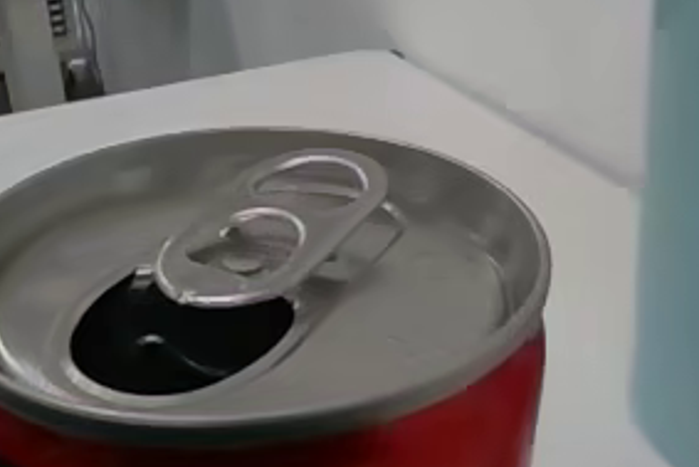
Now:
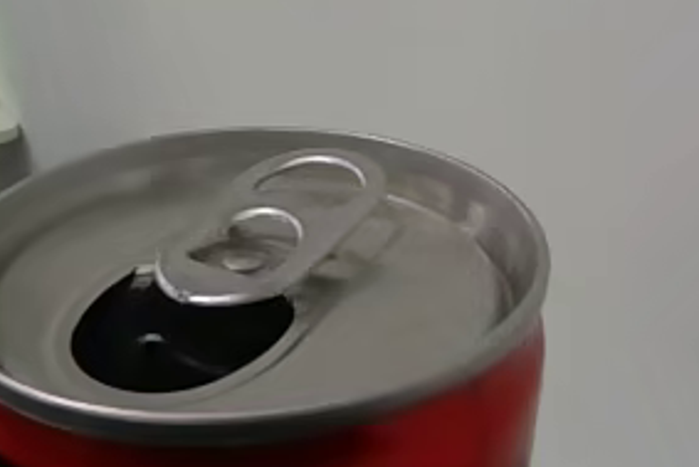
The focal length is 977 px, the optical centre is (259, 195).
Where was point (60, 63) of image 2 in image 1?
out of view
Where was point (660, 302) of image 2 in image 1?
out of view
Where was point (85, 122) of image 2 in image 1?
out of view
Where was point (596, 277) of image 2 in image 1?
out of view
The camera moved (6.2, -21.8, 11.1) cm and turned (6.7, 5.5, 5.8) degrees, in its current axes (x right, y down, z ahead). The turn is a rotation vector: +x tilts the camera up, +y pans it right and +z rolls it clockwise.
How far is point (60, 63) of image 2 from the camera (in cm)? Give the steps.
Same point in image 1: out of view, so can't triangulate
Estimated depth ≈ 111.9 cm
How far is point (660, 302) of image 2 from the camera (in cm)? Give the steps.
Same point in image 1: out of view, so can't triangulate
Estimated depth ≈ 34.7 cm
